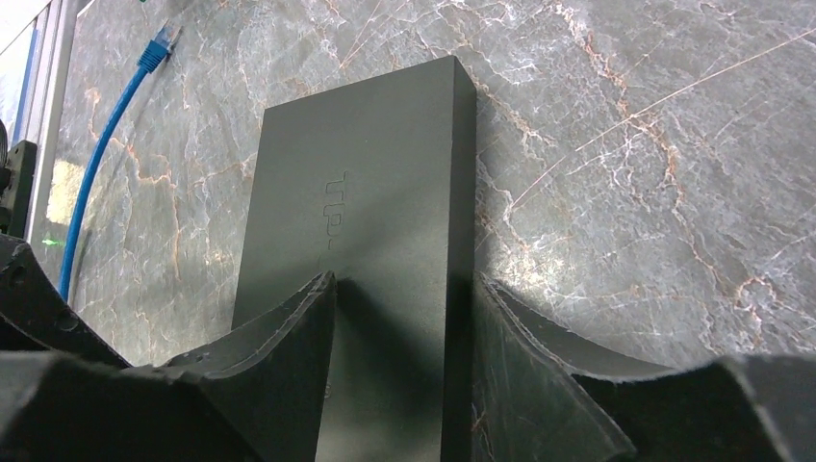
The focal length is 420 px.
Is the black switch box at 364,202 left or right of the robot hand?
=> Left for the black switch box at 364,202.
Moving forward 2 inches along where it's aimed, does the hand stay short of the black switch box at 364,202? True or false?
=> false
